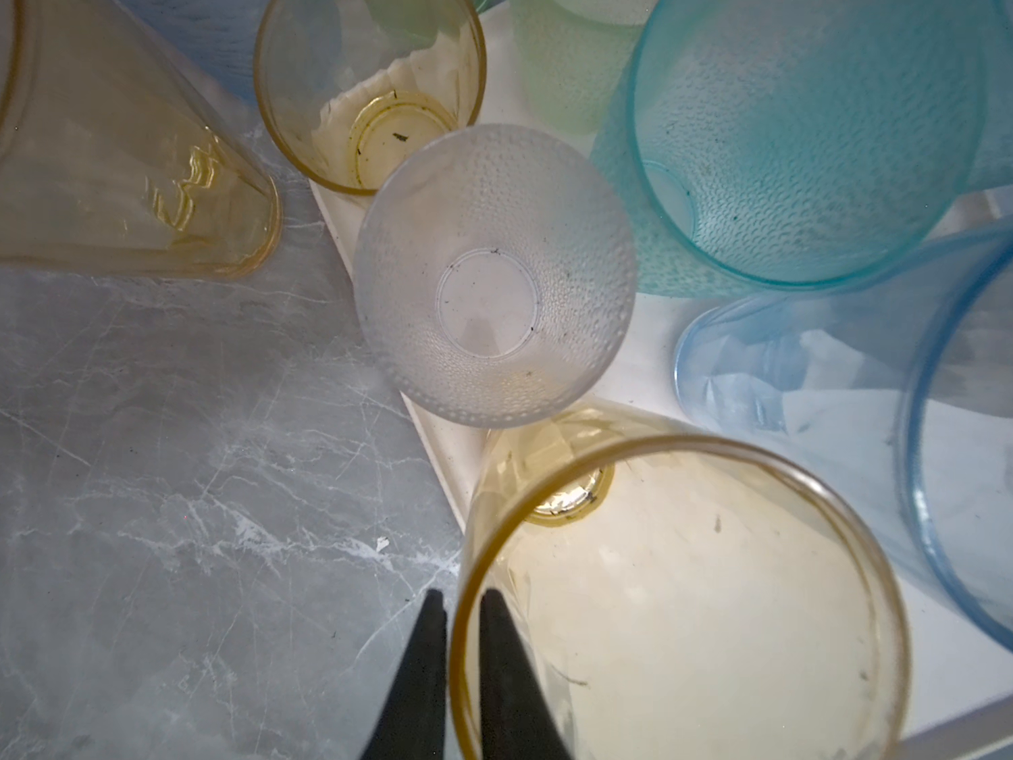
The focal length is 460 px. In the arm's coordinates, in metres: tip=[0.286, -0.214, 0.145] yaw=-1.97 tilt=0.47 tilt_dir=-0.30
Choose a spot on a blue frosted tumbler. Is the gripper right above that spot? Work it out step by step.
Blue frosted tumbler: at (896, 375)
Spot straight below the gripper: (471, 469)
Error right in the image ≈ 0.081 m
Error up in the image ≈ 0.047 m
Image right, in the arm's axes = (cos(yaw), sin(yaw)) = (cos(-1.97), sin(-1.97)) = (-0.389, -0.921)
Image up, in the arm's axes = (-sin(yaw), cos(yaw)) = (0.921, -0.389)
Move = error right · image right + error up · image up = 0.081 · (-0.389, -0.921) + 0.047 · (0.921, -0.389) = (0.012, -0.093) m
Target = tip + move = (0.286, -0.214) + (0.012, -0.093) = (0.298, -0.307) m
Distance to move = √(0.012² + (-0.093)²) = 0.094 m
Lined up (within 0.02 m)? 0.094 ≥ 0.02, so no
